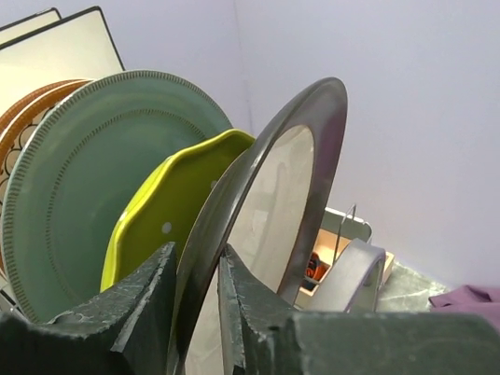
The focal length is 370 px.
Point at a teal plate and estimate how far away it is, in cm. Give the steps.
Pixel: (86, 159)
Edge pixels: (9, 282), (174, 77)
Size in pixels = √((174 - 9)² + (282 - 77)²) = 263 px
Real size ≈ 17.7 cm
Distance = focal length × real size / size in pixels = 370 × 17.7 / 263 = 24.9 cm
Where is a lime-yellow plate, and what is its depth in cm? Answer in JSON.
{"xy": [160, 214], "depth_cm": 20.7}
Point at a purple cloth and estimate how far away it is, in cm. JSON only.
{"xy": [472, 299], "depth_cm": 58.5}
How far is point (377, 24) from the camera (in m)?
0.52
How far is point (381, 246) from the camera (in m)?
0.73
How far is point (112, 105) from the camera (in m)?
0.24
